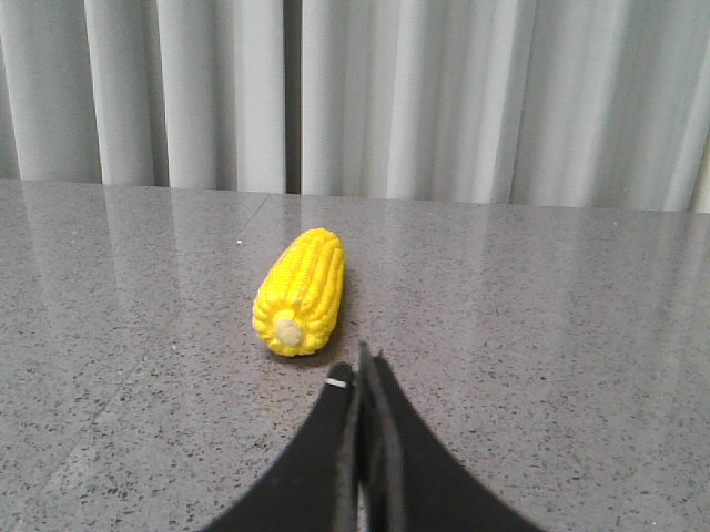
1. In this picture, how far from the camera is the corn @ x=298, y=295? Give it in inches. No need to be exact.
12 in
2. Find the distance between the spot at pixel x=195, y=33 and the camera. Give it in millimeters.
677 mm
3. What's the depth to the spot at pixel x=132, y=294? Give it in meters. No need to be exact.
0.41 m
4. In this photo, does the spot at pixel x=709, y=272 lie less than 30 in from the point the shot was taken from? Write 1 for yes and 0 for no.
1
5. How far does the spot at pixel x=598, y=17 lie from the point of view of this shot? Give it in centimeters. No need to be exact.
63 cm
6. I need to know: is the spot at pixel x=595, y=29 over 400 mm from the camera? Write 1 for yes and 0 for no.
1
